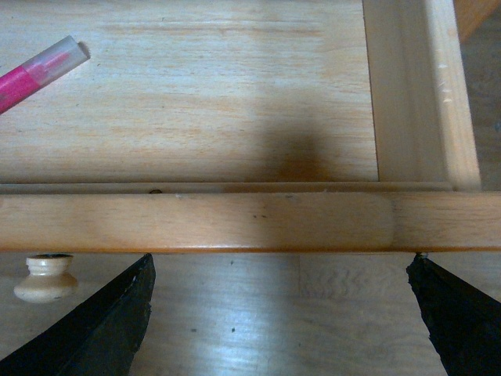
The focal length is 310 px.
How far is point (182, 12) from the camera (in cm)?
21.5
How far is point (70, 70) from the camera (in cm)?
20.7
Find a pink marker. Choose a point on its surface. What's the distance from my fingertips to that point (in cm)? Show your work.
Where the fingertips would meet: at (275, 261), depth ≈ 10.0 cm
Pink marker: at (35, 70), depth ≈ 20.2 cm
Forward = object depth − fingertip depth = 20.2 − 10.0 = 10.2 cm
Right of the fingertips ≈ -14.9 cm
Down from the fingertips ≈ -10.2 cm
Straight-line distance = √(forward² + right² + down²) = √(10.2² + (-14.9)² + (-10.2)²) = 20.7 cm
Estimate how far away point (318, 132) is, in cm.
19.1
